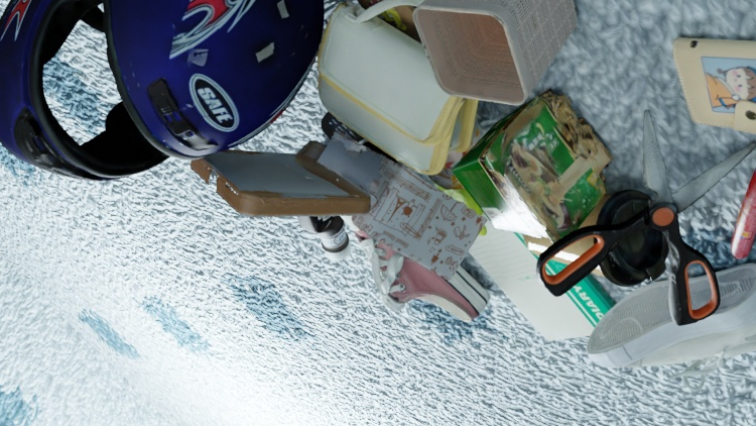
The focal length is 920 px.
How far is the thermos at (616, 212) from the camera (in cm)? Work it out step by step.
Edge pixels: (548, 265), (665, 264)
Actual size parallel to the image plane: about 11.6 cm
Size in pixels = sqrt((665 - 548)^2 + (265 - 264)^2) = 117 px
Depth = focal length * actual size / size in pixels = 920 * 11.6 / 117 = 91.2 cm
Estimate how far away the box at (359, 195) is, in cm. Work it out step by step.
Edge pixels: (194, 162), (471, 246)
Actual size parallel to the image plane: about 29.5 cm
Size in pixels = sqrt((471 - 194)^2 + (246 - 162)^2) = 289 px
Depth = focal length * actual size / size in pixels = 920 * 29.5 / 289 = 93.9 cm
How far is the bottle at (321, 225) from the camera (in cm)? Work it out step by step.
Edge pixels: (301, 149), (333, 261)
Actual size parallel to the image plane: about 15.2 cm
Size in pixels = sqrt((333 - 301)^2 + (261 - 149)^2) = 116 px
Depth = focal length * actual size / size in pixels = 920 * 15.2 / 116 = 120.6 cm
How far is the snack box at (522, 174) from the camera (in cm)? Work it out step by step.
Edge pixels: (484, 215), (596, 133)
Actual size parallel to the image plane: about 13.3 cm
Size in pixels = sqrt((596 - 484)^2 + (215 - 133)^2) = 139 px
Depth = focal length * actual size / size in pixels = 920 * 13.3 / 139 = 88.0 cm
